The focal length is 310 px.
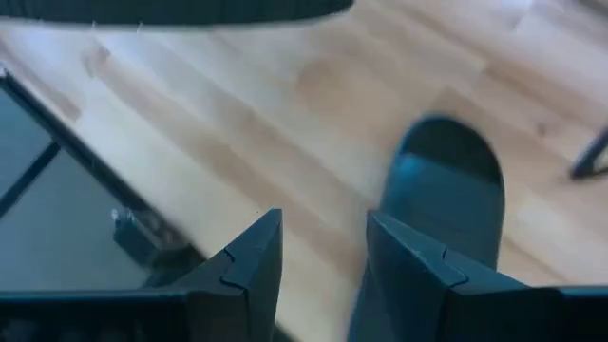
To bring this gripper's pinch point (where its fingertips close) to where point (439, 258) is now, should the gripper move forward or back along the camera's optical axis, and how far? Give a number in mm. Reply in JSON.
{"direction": "back", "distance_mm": 39}

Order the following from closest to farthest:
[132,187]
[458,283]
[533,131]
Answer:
[458,283]
[533,131]
[132,187]

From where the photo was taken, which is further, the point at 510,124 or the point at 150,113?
the point at 150,113

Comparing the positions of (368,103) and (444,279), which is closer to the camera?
(444,279)

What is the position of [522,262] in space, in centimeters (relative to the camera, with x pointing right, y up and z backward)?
(18.6, -7.8, -26.1)

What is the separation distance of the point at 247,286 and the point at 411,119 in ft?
0.91

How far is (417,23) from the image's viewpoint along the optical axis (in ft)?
1.05

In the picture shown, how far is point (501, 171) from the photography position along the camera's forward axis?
25.4cm

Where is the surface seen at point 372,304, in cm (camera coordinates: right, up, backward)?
(5.6, -10.8, -25.0)

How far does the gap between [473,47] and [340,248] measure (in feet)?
0.78

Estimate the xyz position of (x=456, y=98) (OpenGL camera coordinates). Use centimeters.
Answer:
(14.7, 7.1, -29.7)

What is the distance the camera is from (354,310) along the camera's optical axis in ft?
0.85

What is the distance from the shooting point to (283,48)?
33.8 cm

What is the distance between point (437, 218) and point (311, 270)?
0.12m

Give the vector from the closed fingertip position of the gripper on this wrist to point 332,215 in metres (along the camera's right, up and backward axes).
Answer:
(0.017, -0.023, -0.184)

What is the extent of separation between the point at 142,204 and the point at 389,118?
271 mm

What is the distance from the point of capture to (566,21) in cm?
29.6

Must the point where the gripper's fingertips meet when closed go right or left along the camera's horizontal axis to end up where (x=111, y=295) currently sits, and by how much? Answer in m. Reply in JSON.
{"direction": "left", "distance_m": 0.032}

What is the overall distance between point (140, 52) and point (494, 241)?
0.41 meters

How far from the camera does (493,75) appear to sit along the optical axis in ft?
0.97

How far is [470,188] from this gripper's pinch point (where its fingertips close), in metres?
0.17

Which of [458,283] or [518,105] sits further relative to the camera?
[518,105]

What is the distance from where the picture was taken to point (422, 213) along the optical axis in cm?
22.8

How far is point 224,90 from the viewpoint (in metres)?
0.34

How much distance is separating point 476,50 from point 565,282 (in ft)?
0.73

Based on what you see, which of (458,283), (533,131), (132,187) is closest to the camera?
(458,283)

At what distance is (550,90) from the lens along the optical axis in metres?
0.28
